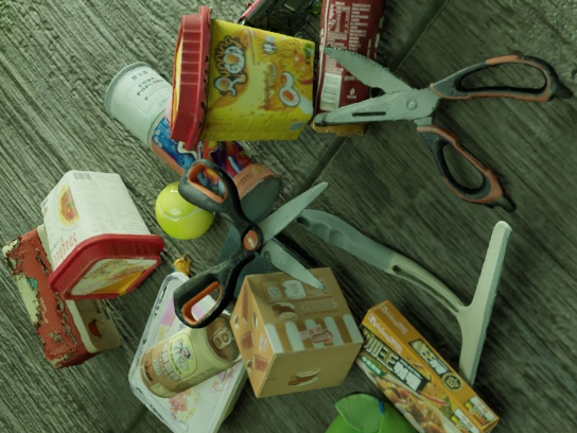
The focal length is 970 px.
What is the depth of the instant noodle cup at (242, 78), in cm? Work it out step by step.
Edge pixels: (172, 79), (314, 79)
Physical size ≈ 13.3 cm
Size in the image = 314 − 172 = 142 px
Distance from the camera = focal length × physical size ÷ size in the image = 970 × 13.3 ÷ 142 = 90.9 cm
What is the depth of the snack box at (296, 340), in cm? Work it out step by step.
Edge pixels: (233, 333), (361, 333)
Physical size ≈ 12.4 cm
Size in the image = 361 − 233 = 128 px
Distance from the camera = focal length × physical size ÷ size in the image = 970 × 12.4 ÷ 128 = 94.0 cm
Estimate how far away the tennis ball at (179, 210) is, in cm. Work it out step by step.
Edge pixels: (157, 195), (203, 234)
Physical size ≈ 6.5 cm
Size in the image = √((203 − 157)² + (234 − 195)²) = 60 px
Distance from the camera = focal length × physical size ÷ size in the image = 970 × 6.5 ÷ 60 = 105.1 cm
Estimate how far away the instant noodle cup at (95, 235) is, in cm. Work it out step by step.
Edge pixels: (102, 172), (102, 299)
Physical size ≈ 14.8 cm
Size in the image = 299 − 172 = 127 px
Distance from the camera = focal length × physical size ÷ size in the image = 970 × 14.8 ÷ 127 = 113.0 cm
